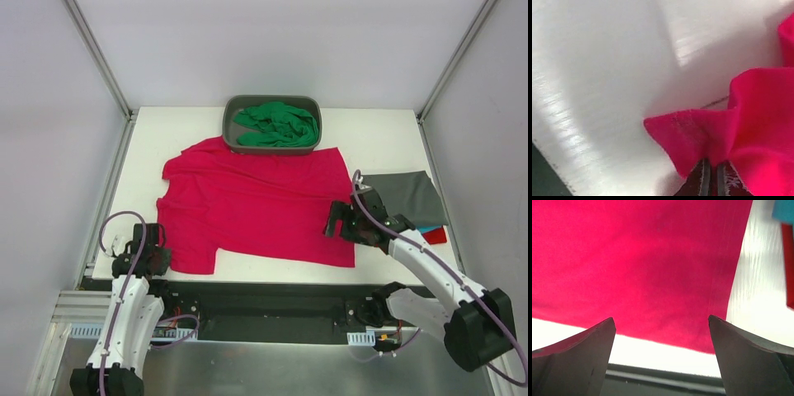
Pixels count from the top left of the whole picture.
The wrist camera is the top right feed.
What is the distance between the camera and the spot at pixel <766, 51>? Use a full sentence.
The depth of the spot at pixel <766, 51> is 14.2 cm.

In this photo, does the spot at pixel <621, 6> lie less than 7 cm from the point the shot was taken from? Write 1 for yes and 0 for no.
0

What is the distance between the camera and the spot at pixel <628, 150>? Use a full sentence.
Measured from the camera, the spot at pixel <628, 150> is 15.0 cm away.

how far the spot at pixel <766, 51> from the spot at pixel <701, 27>
Use a full sentence.
The vector from the spot at pixel <766, 51> to the spot at pixel <701, 27> has a length of 2.7 cm.

How far back from the lens is the spot at pixel <553, 116>? Use a full sentence.
The depth of the spot at pixel <553, 116> is 13.8 cm.

In this picture, how far from the camera is the spot at pixel <631, 146>? Use a full sentence.
The camera sees the spot at pixel <631, 146> at a depth of 14.9 cm.

I need to know if the spot at pixel <701, 27> is closer than 10 cm to the camera. Write 1 for yes and 0 for no.
0

